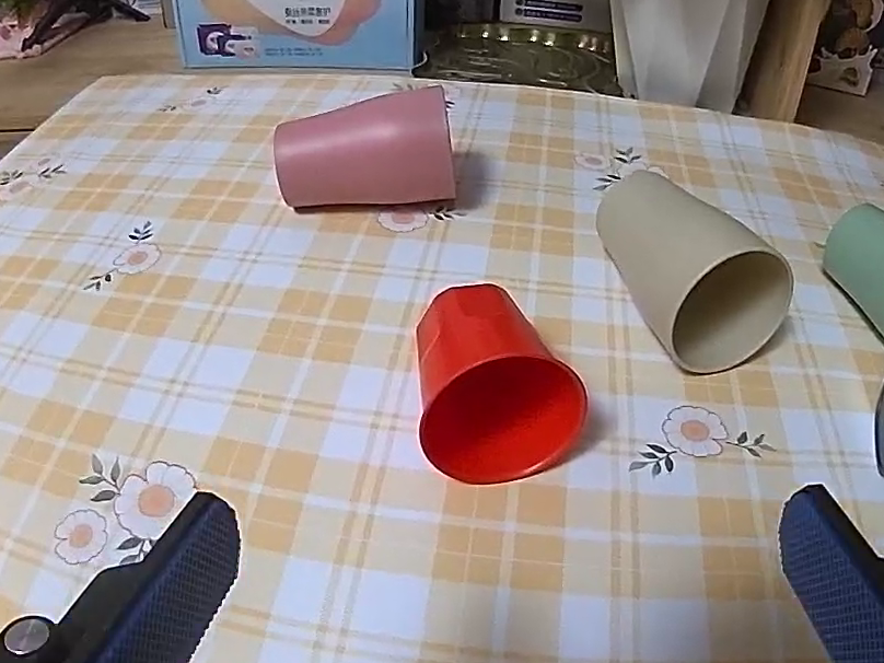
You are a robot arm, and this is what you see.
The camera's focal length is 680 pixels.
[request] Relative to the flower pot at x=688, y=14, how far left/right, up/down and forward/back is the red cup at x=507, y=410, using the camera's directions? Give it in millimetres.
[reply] left 155 millimeters, then down 291 millimeters, then back 236 millimeters
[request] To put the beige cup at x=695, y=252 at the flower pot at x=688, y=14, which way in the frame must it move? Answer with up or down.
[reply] up
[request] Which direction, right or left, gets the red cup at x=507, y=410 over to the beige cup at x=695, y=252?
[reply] right
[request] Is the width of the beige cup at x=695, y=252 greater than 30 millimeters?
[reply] yes
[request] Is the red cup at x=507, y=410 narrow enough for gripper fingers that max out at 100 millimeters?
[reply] yes
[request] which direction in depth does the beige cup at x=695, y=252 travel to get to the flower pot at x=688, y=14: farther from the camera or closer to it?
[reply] farther
